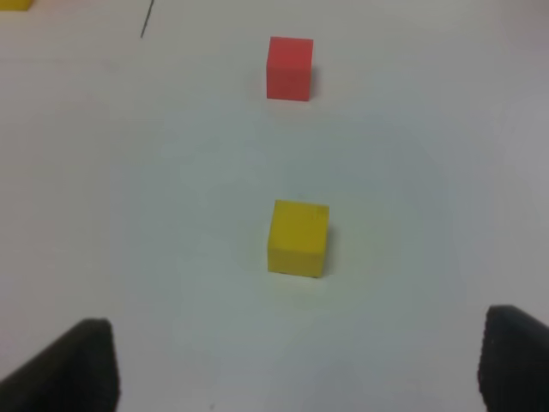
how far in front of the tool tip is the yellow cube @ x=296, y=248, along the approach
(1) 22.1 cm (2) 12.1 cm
1
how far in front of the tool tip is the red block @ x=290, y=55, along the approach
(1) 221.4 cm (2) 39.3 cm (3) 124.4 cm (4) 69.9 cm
2
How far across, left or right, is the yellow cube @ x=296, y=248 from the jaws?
Right 1.3 cm.
